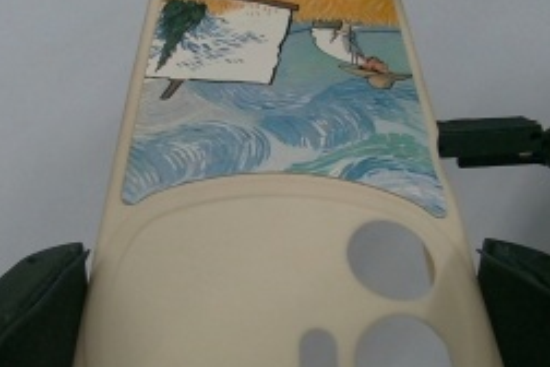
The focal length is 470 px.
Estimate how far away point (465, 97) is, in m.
0.327
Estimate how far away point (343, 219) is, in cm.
9.3
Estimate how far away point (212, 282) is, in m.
0.086
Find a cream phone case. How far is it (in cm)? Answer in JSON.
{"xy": [278, 156], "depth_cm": 9.9}
